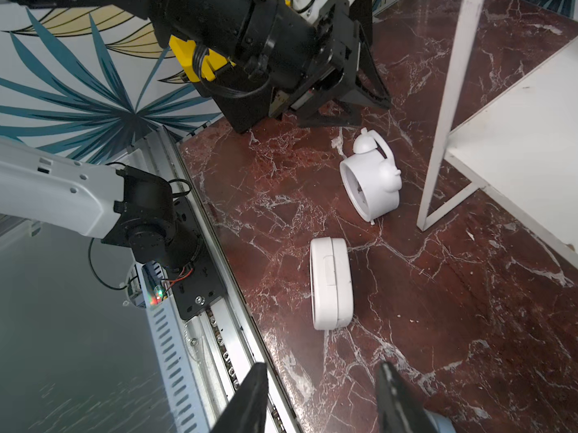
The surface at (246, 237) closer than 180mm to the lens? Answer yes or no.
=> no
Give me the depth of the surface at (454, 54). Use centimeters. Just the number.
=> 16.1
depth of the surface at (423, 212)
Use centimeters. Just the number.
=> 31.8
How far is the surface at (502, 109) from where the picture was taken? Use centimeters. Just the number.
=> 22.3
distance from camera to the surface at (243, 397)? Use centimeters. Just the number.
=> 7.8
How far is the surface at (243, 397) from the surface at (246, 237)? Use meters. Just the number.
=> 0.373
